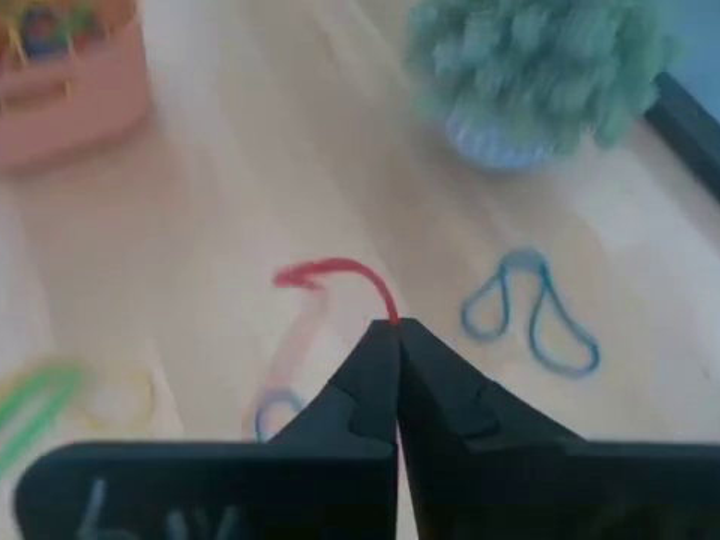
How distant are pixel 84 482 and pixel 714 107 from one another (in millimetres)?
484

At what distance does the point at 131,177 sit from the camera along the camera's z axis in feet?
0.985

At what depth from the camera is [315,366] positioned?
0.880ft

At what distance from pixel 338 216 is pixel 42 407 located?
19.3 centimetres

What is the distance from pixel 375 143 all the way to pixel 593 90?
0.460ft

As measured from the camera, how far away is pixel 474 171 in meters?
0.342

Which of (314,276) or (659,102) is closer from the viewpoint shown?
(314,276)

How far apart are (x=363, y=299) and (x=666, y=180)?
0.247 metres

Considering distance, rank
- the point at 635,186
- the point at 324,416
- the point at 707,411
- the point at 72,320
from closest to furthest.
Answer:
the point at 324,416
the point at 72,320
the point at 707,411
the point at 635,186

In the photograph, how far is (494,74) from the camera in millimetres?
251

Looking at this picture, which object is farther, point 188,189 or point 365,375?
point 188,189

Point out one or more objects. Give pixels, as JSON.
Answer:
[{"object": "thin red rubber band", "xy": [336, 266]}]

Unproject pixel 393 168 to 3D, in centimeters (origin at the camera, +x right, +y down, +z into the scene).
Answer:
(2.2, -6.9, 33.3)

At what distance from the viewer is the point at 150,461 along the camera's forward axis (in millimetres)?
33

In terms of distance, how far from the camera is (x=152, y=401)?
0.812ft

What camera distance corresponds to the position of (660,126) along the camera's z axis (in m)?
0.375

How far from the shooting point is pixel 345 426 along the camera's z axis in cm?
6.1

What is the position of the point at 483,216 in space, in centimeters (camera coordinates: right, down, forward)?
(8.1, -3.5, 32.7)
